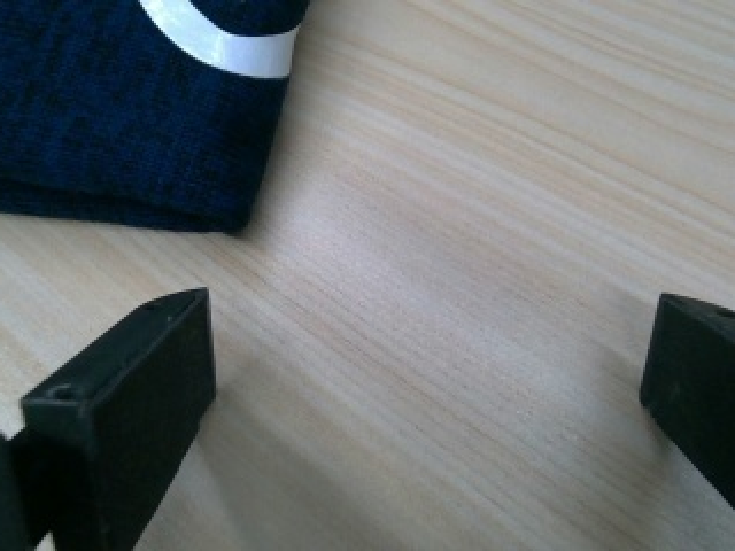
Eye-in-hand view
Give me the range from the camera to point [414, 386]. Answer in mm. 109 mm
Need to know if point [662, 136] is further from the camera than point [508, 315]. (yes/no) yes
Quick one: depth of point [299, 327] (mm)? 116 mm
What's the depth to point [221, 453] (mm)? 104 mm
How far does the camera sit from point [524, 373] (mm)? 109 mm
